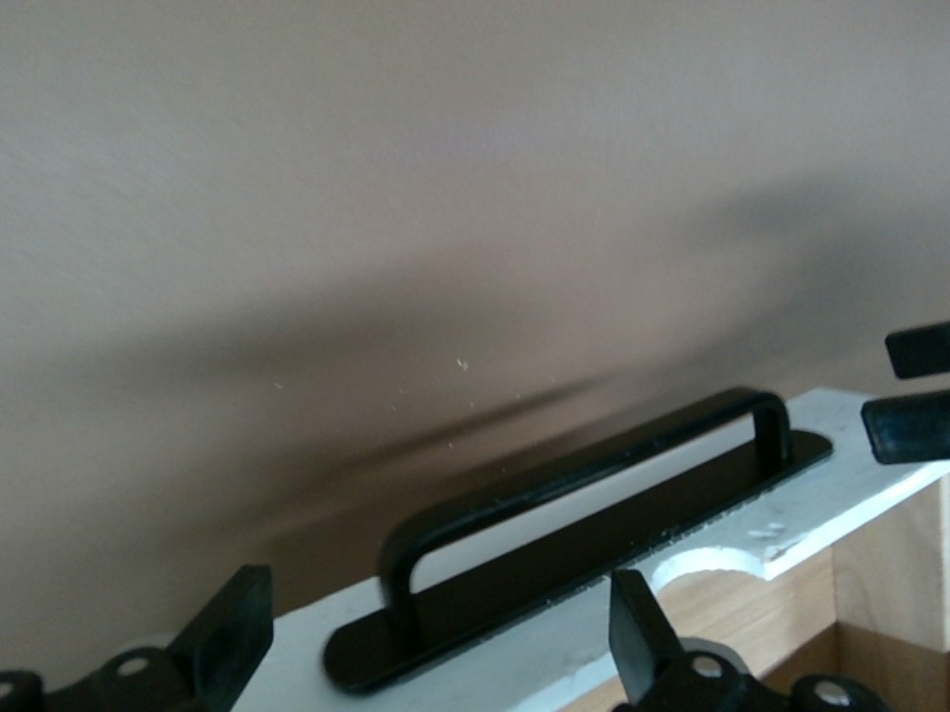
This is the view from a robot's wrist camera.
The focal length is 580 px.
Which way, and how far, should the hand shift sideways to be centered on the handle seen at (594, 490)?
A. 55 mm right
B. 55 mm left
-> A. 55 mm right
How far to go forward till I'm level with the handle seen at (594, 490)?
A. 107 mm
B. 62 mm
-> B. 62 mm
